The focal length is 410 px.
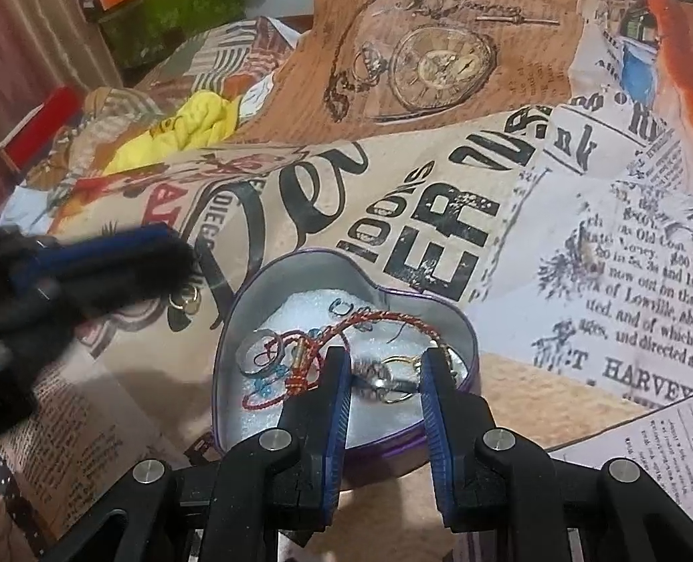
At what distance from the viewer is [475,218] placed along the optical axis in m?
0.204

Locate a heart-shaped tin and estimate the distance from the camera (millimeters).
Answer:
(252, 300), 175 millimeters

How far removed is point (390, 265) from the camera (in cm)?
20.7

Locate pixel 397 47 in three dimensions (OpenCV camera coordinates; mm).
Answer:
(56, -278, 435)

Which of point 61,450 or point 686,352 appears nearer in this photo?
point 686,352

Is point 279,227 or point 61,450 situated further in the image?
point 279,227

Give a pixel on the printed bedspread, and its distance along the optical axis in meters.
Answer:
[593, 233], 0.186 meters

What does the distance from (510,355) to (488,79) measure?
0.334 metres

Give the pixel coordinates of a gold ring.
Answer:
(187, 297)

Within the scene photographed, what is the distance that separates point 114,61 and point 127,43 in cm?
18.4

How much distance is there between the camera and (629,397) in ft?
0.450

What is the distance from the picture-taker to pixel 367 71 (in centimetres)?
44.3

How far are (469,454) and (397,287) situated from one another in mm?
132

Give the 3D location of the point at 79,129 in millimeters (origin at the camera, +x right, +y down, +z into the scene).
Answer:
(-624, -335, 762)

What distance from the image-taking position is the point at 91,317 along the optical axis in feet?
0.311

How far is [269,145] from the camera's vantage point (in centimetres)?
46.5

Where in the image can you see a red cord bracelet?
[326,333]

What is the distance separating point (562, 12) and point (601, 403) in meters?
0.487

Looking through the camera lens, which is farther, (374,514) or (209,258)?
(209,258)

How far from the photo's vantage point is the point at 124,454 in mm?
160

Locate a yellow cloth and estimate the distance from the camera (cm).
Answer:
[192, 126], 50.9 cm

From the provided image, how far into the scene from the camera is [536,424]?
144 millimetres
